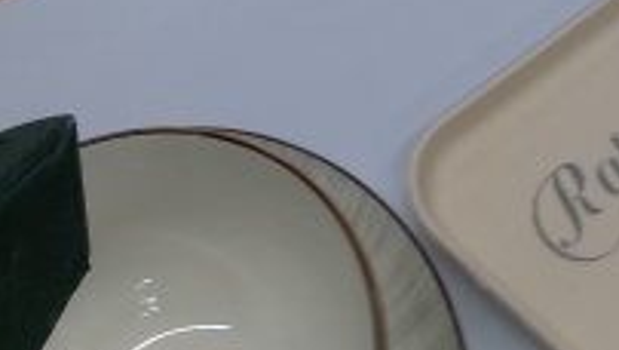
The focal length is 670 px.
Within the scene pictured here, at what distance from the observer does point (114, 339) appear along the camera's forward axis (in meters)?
0.214

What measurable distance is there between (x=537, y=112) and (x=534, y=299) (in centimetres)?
7.4

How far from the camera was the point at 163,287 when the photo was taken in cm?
22.0

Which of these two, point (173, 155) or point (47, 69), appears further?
point (47, 69)

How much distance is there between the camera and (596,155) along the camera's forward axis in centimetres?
23.1

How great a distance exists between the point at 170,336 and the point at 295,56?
12.9cm

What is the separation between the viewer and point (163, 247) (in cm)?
22.5

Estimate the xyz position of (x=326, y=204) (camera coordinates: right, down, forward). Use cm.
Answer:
(0.5, 0.8, 20.7)

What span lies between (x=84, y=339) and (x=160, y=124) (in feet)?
0.306

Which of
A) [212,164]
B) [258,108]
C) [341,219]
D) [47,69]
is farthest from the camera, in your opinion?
[47,69]

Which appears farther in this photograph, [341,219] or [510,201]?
[510,201]

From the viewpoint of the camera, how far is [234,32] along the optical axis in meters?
0.300

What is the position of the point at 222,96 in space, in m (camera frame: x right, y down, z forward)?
(-0.037, -0.033, 0.277)

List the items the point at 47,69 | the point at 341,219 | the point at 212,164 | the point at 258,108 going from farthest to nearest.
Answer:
the point at 47,69, the point at 258,108, the point at 212,164, the point at 341,219

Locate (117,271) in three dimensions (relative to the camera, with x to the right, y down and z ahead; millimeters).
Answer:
(-63, 31, 223)

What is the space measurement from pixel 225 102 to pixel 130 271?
84 mm

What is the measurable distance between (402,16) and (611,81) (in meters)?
0.090

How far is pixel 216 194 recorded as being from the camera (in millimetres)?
224

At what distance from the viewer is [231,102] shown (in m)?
0.274

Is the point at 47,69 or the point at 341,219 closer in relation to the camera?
the point at 341,219

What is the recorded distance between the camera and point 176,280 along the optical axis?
22.1 centimetres

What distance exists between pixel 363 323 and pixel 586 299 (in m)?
0.069

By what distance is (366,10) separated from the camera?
0.971 ft
